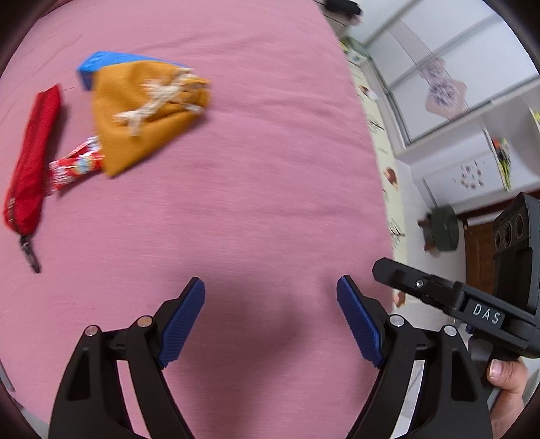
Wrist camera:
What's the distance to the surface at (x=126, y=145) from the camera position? 15.1cm
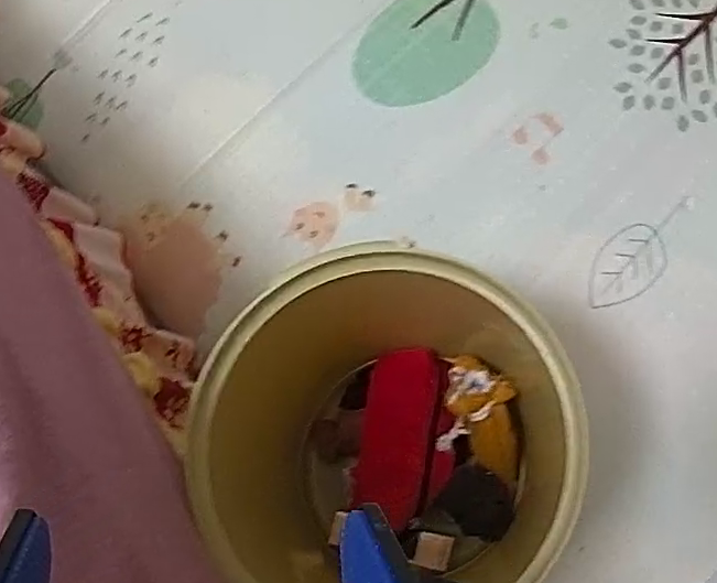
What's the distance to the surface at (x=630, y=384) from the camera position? 68.7cm
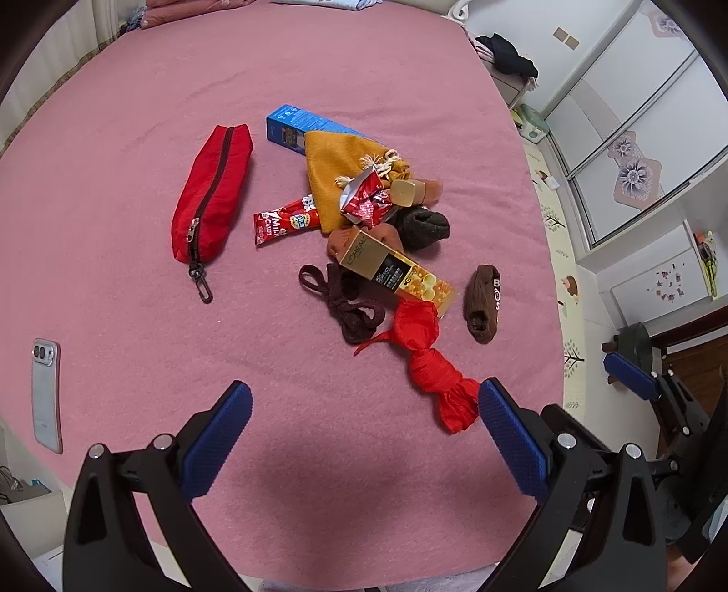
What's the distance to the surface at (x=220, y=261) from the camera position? 28.4cm
